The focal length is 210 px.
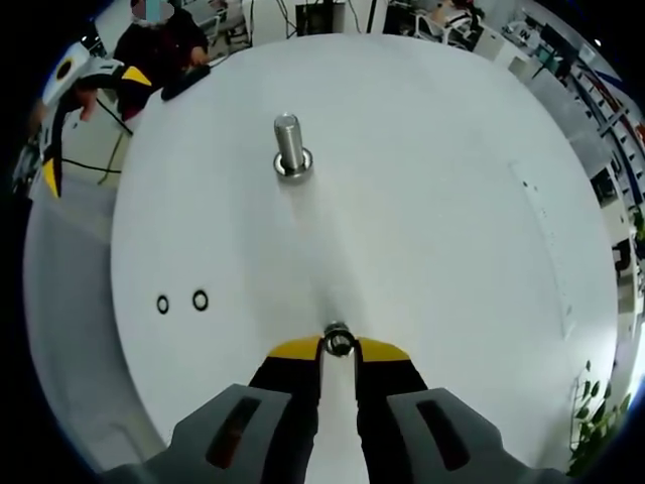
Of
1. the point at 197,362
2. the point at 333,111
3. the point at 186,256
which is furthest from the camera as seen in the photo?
the point at 333,111

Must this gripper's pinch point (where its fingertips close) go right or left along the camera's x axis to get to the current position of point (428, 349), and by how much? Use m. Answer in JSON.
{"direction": "right", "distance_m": 0.081}

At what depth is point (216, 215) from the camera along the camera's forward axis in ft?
0.60

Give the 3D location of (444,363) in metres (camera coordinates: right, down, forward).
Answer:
(0.103, 0.105, 0.152)

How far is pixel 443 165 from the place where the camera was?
205mm

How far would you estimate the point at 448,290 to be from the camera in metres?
0.17

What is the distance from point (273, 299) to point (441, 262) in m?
0.15

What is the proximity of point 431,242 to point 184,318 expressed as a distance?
0.783 feet

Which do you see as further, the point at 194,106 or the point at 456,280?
the point at 194,106

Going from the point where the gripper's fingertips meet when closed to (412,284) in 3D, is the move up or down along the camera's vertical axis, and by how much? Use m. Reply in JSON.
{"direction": "up", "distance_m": 0.030}

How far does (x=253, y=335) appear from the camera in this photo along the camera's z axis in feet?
0.51

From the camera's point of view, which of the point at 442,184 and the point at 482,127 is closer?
the point at 442,184

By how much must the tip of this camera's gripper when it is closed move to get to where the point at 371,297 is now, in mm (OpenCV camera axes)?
(29, -21, 42)

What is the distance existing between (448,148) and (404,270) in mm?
167

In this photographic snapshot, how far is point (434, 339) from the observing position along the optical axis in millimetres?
158

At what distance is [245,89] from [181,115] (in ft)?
0.36

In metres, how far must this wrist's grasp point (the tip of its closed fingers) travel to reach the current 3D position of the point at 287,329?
0.05

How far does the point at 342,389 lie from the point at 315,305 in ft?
0.25

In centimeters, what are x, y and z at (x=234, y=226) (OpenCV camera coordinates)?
(-8.7, -1.9, 18.0)

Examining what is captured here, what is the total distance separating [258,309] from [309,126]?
0.20 m

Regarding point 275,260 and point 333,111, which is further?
point 333,111

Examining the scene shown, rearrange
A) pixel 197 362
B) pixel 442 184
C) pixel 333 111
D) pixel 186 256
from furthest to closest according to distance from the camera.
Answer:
pixel 333 111, pixel 442 184, pixel 186 256, pixel 197 362

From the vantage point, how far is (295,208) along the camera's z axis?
18.5 centimetres

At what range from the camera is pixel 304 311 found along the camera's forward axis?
163mm

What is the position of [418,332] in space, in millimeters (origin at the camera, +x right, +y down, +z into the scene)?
(75, 72, 160)

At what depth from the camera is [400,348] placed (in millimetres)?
157

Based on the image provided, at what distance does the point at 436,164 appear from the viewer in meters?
0.20
